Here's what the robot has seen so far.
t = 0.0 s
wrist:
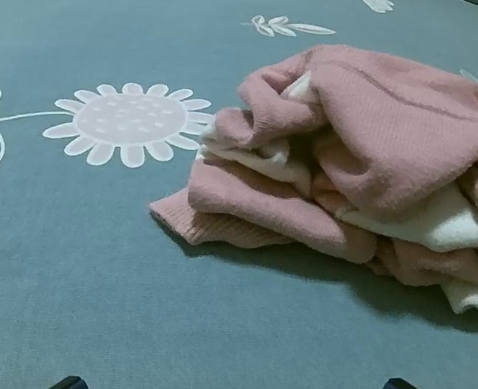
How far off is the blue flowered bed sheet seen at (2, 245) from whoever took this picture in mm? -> 263
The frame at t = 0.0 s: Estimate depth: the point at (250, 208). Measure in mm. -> 254
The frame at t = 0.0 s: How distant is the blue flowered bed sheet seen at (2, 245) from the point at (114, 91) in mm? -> 200
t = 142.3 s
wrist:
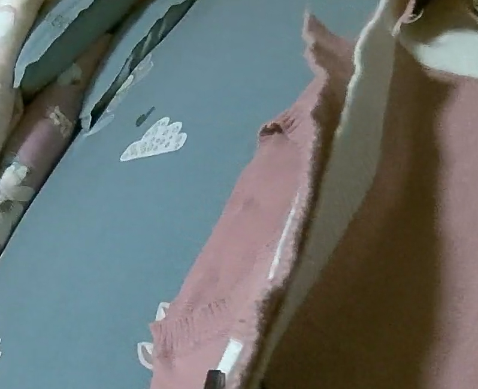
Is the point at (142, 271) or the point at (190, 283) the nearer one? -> point at (190, 283)
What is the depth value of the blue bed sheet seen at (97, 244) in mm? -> 467
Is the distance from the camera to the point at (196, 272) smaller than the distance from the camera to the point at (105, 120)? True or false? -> True
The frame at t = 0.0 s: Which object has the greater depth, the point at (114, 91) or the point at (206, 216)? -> point at (114, 91)
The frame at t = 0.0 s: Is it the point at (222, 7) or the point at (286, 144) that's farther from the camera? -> point at (222, 7)
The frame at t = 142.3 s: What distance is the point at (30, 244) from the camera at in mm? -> 630
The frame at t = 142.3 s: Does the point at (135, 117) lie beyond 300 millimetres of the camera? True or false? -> True
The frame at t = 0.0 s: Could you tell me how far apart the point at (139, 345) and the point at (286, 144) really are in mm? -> 140
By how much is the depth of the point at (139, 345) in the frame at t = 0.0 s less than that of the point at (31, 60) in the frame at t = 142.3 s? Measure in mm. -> 520
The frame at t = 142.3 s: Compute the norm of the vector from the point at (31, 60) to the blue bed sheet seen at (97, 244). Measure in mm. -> 476
